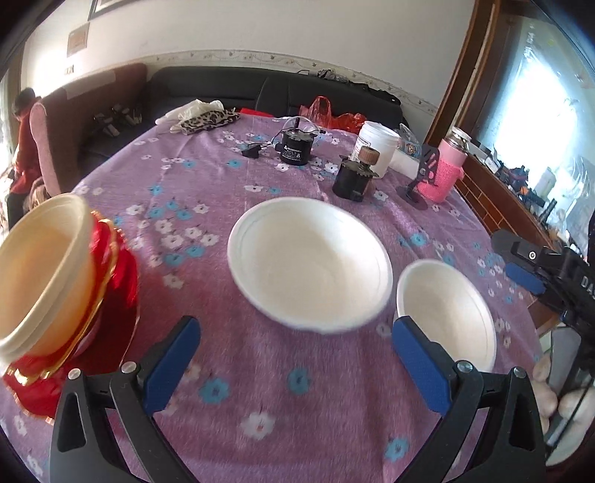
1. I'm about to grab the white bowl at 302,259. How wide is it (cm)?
Approximately 14.8 cm
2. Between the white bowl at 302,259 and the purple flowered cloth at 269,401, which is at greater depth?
The white bowl
